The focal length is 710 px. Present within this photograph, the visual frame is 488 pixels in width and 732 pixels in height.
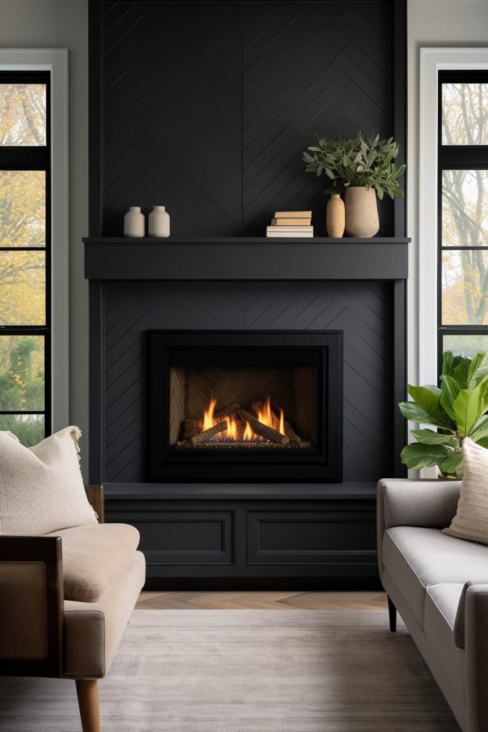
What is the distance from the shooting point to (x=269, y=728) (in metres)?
2.23

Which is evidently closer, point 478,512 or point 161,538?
point 478,512

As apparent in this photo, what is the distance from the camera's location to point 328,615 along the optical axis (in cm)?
326

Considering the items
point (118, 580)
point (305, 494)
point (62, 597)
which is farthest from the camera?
point (305, 494)

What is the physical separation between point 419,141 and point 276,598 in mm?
2577

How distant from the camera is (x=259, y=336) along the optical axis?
153 inches

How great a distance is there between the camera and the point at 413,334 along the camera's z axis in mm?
3994

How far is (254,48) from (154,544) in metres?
2.67

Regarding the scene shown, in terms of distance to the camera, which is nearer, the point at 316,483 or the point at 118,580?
the point at 118,580

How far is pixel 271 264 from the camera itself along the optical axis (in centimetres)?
365

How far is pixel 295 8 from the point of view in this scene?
3.81 meters

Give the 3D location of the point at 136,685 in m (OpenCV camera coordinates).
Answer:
(-0.38, 1.14, 2.54)

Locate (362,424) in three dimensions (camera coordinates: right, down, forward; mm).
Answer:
(654, 321, 3914)

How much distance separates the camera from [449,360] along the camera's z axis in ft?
11.9

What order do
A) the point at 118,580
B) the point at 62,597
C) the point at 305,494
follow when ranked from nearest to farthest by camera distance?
the point at 62,597, the point at 118,580, the point at 305,494

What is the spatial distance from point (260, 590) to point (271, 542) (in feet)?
0.85

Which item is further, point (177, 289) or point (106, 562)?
point (177, 289)

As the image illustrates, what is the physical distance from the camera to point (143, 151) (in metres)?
3.82

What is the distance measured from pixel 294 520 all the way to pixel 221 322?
3.71 feet

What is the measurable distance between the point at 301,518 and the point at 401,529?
0.79 metres

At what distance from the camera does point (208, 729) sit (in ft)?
7.30

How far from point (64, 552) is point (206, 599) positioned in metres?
1.37

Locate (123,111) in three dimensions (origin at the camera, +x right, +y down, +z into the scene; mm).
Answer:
(-642, -1359, 3801)
